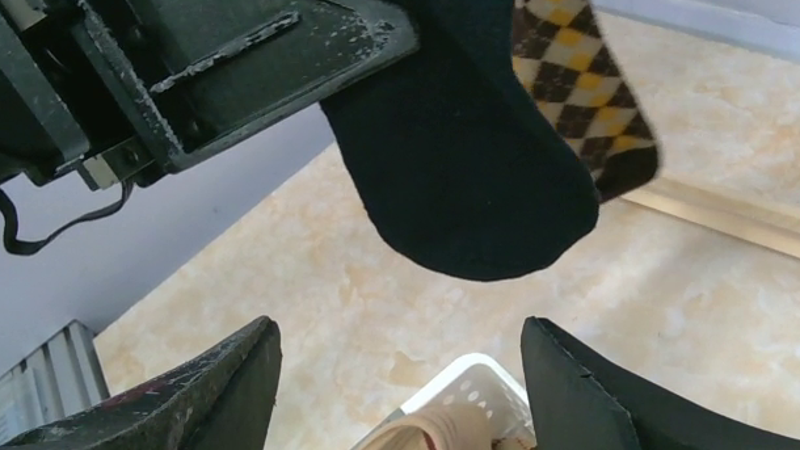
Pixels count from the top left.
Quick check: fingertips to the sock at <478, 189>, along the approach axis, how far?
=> about 6.5 centimetres
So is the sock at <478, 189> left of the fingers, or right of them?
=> right
